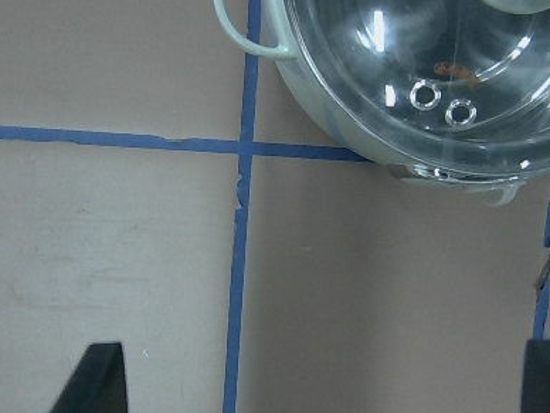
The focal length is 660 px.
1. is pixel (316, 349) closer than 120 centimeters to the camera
Yes.
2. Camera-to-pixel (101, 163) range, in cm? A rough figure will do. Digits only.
48
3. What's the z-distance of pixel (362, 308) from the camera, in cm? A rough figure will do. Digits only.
51
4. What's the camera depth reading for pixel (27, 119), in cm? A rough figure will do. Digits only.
48
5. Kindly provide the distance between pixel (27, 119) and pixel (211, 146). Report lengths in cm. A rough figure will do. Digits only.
13
